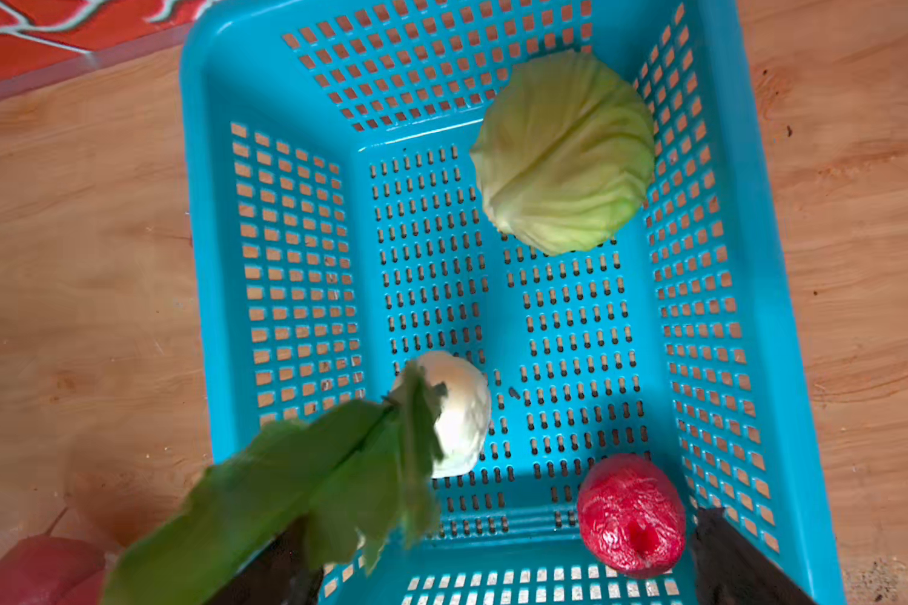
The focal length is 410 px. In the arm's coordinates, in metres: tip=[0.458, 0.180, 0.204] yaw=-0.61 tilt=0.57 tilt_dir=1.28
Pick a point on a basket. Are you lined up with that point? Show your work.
Basket: pixel (633, 344)
Going straight down, the gripper lands at: (558, 399)
Error right in the image ~ 0.049 m
Error up in the image ~ 0.034 m
Image right, in the arm's axes = (cos(yaw), sin(yaw)) = (cos(-0.61), sin(-0.61)) = (0.820, -0.573)
Image up, in the arm's axes = (-sin(yaw), cos(yaw)) = (0.573, 0.820)
Move = error right * image right + error up * image up = 0.049 * (0.820, -0.573) + 0.034 * (0.573, 0.820) = (0.060, 0.000) m
New position = tip + move = (0.458, 0.180) + (0.060, 0.000) = (0.518, 0.180) m
Length of the move = sqrt(0.060**2 + 0.000**2) = 0.060 m
Lined up (within 0.02 m)? 0.060 >= 0.02, so no
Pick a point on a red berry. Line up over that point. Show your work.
Red berry: pixel (633, 525)
Going straight down, the gripper lands at: (558, 399)
Error right in the image ~ 0.042 m
Error up in the image ~ -0.053 m
Image right, in the arm's axes = (cos(yaw), sin(yaw)) = (cos(-0.61), sin(-0.61)) = (0.820, -0.573)
Image up, in the arm's axes = (-sin(yaw), cos(yaw)) = (0.573, 0.820)
Move = error right * image right + error up * image up = 0.042 * (0.820, -0.573) + (-0.053) * (0.573, 0.820) = (0.004, -0.068) m
New position = tip + move = (0.458, 0.180) + (0.004, -0.068) = (0.462, 0.112) m
Length of the move = sqrt(0.004**2 + (-0.068)**2) = 0.068 m
Lined up to begin with (within 0.02 m)? 0.068 >= 0.02, so no
